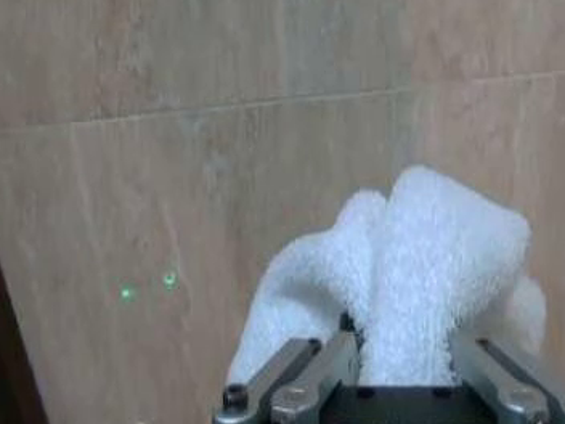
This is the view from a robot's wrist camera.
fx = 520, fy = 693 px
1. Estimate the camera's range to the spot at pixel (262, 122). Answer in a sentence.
The spot at pixel (262, 122) sits 29.4 centimetres from the camera.
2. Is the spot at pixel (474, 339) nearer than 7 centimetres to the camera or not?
No.
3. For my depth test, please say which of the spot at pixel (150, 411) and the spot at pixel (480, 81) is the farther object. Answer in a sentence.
Comparing the spot at pixel (480, 81) and the spot at pixel (150, 411), the more distant object is the spot at pixel (150, 411).
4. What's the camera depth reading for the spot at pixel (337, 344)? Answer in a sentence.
The z-distance from the camera to the spot at pixel (337, 344) is 16.9 centimetres.
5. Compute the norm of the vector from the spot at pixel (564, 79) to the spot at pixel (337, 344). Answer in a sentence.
Measured point to point, the spot at pixel (564, 79) and the spot at pixel (337, 344) are 19.9 centimetres apart.
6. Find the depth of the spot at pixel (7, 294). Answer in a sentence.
The depth of the spot at pixel (7, 294) is 34.5 centimetres.
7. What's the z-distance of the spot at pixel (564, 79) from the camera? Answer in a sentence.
The distance between the camera and the spot at pixel (564, 79) comes out to 27.6 centimetres.
